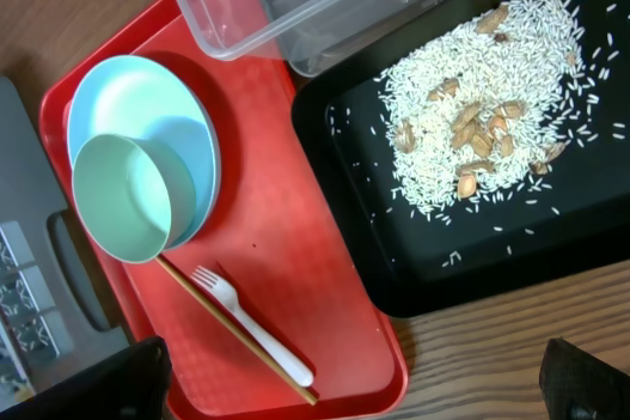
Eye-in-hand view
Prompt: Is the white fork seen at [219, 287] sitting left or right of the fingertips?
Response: left

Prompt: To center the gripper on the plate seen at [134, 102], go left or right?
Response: left

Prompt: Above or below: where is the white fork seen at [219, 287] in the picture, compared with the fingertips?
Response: above

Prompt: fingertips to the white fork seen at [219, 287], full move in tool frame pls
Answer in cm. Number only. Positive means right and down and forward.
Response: (-13.7, 15.5, 24.7)

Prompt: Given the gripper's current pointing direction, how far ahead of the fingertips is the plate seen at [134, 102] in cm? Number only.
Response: 30.8

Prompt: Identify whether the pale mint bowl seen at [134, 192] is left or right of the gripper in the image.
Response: left

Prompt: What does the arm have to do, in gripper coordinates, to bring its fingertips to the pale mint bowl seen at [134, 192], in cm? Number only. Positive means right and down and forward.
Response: (-22.8, 7.2, 29.6)

